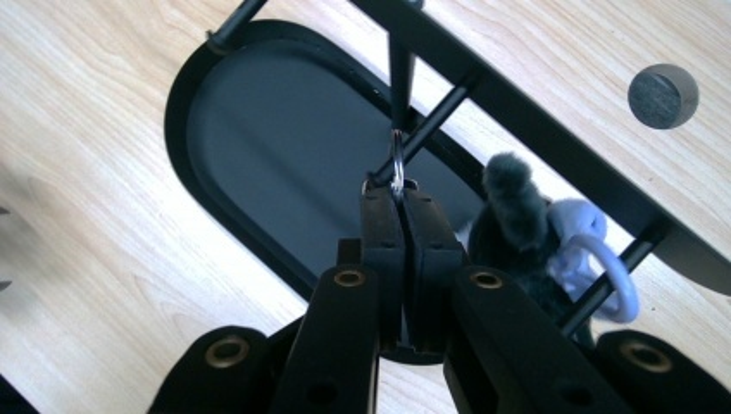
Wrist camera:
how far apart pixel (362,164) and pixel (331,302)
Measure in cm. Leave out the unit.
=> 23.3
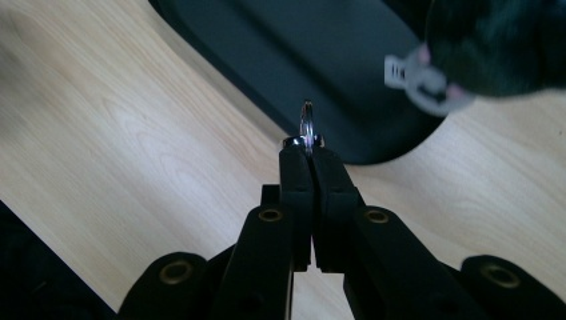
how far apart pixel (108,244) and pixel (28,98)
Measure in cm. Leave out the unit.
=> 15.9
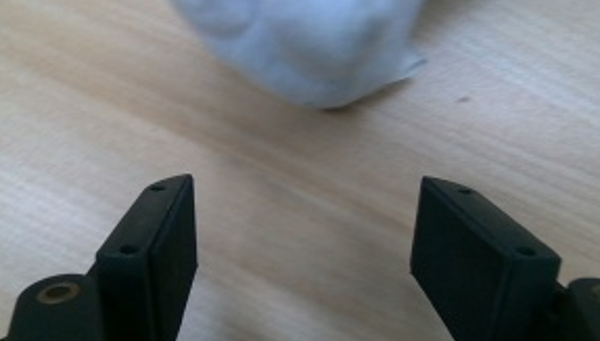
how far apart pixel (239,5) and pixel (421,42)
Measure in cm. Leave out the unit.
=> 5.7
